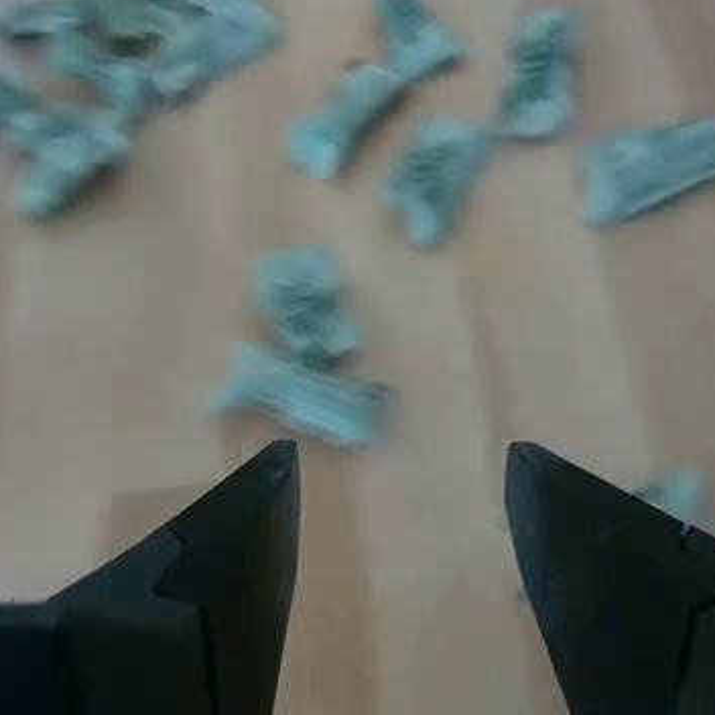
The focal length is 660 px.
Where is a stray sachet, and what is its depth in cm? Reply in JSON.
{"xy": [653, 163], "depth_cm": 22.6}
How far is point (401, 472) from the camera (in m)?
0.208
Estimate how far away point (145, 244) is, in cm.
25.7
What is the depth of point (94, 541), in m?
0.215
